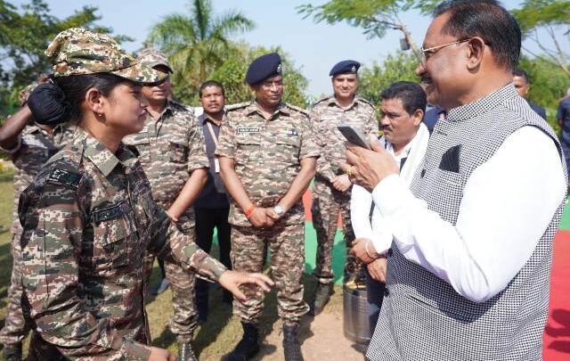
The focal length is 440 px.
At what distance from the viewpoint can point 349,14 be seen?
679 inches

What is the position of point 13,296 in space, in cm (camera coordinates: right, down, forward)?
(-195, 83, 318)

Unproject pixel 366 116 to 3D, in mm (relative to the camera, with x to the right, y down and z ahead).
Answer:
(871, -686, 4730)

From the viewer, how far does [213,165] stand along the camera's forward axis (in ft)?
15.4

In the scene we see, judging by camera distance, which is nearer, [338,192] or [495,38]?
[495,38]

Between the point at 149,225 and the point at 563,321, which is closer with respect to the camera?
the point at 149,225

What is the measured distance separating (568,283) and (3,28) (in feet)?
81.3

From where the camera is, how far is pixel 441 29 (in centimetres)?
143

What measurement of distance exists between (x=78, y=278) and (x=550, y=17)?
15.8 metres

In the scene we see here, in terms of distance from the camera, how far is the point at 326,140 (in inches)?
184

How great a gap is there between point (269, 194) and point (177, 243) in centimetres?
140

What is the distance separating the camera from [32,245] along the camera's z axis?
1.45 meters

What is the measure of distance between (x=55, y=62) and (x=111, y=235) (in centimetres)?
68

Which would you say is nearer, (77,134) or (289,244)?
(77,134)

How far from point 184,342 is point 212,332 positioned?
0.60 meters

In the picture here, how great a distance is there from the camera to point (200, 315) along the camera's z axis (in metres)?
4.22

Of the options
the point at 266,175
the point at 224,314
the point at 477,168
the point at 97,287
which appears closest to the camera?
the point at 477,168

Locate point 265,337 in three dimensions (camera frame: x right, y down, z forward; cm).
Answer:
(-17, 137, 387)

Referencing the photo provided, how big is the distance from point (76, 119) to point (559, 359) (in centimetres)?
356

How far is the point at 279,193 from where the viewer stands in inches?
136

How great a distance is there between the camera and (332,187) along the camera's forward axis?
4.52m

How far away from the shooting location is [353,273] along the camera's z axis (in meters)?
4.41

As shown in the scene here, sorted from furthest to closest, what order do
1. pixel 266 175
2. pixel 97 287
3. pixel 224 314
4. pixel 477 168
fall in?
pixel 224 314, pixel 266 175, pixel 97 287, pixel 477 168
